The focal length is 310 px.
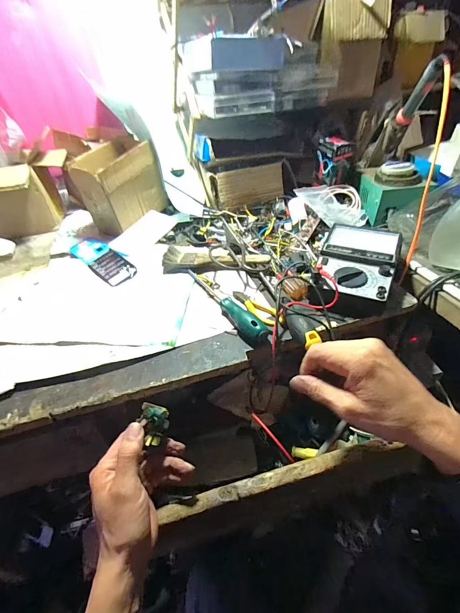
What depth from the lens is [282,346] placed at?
43.5cm

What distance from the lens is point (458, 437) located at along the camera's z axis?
0.268m

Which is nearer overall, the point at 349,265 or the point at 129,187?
the point at 349,265

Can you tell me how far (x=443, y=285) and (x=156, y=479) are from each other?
0.472 m

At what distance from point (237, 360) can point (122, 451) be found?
0.171 metres

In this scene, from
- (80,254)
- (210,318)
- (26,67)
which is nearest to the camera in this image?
(210,318)

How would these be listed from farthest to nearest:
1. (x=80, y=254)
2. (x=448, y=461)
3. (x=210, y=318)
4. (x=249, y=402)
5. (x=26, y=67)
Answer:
(x=26, y=67)
(x=80, y=254)
(x=249, y=402)
(x=210, y=318)
(x=448, y=461)

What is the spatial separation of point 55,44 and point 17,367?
700 millimetres

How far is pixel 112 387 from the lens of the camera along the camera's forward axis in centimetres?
39.4

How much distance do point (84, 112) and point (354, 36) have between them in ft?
2.063

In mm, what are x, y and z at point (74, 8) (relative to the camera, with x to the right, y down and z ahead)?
(-322, -615, 649)

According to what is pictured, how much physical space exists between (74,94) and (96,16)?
0.165 metres

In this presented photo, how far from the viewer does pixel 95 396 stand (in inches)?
15.16

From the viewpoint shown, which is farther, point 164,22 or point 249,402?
point 164,22

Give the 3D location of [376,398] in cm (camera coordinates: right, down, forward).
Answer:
(13.0, 8.2, 27.9)

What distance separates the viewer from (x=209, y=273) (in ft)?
1.816

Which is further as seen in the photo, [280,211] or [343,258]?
[280,211]

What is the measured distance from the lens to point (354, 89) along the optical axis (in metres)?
0.624

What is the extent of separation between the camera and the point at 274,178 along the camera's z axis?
65.3cm

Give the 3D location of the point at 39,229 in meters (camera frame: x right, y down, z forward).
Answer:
(-0.425, -0.172, 0.701)

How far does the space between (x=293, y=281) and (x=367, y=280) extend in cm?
10.6

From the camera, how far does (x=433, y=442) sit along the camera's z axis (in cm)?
26.8

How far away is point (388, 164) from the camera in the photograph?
59.5cm
